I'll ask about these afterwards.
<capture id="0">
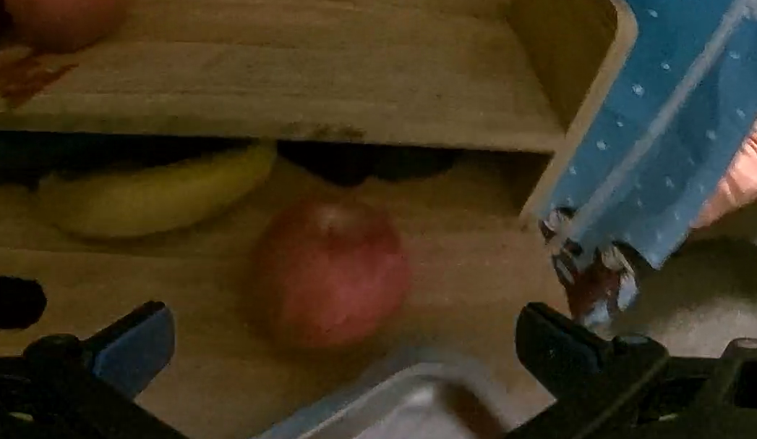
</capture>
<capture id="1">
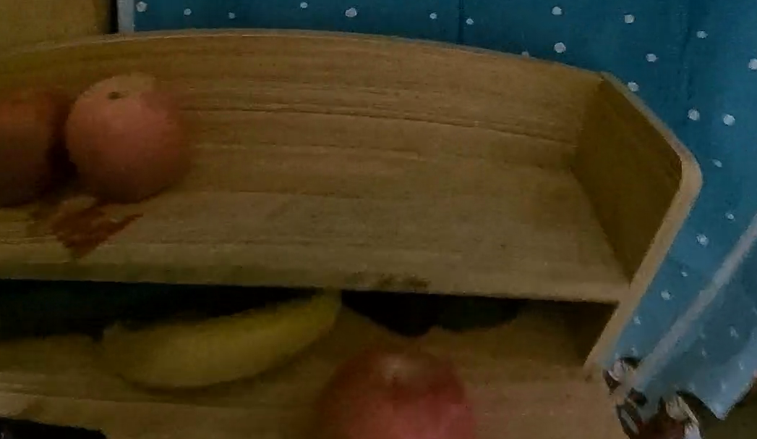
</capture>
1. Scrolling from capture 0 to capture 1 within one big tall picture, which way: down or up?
up
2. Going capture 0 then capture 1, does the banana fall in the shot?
yes
